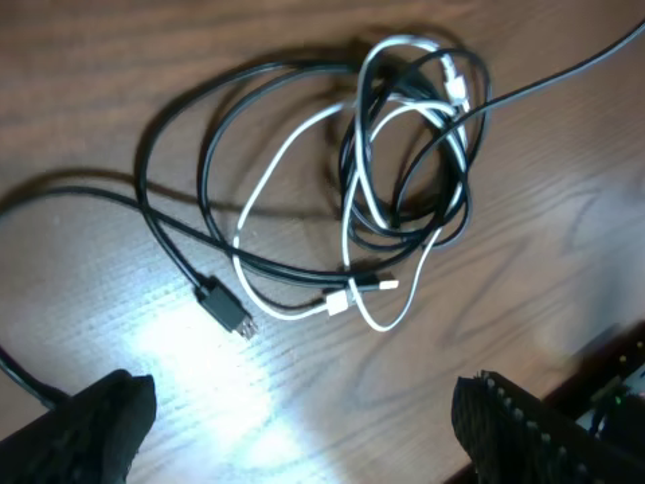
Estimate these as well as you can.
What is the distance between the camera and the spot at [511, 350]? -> Roughly 39.6 centimeters.
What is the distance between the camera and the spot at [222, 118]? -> Roughly 21.8 centimeters.
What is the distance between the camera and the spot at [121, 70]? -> Roughly 19.1 centimeters.
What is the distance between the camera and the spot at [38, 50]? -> Roughly 17.5 centimeters.
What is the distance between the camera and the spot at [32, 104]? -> Roughly 17.9 centimeters.
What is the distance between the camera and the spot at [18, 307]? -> Roughly 19.7 centimeters.
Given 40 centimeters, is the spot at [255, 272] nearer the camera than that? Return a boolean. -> True
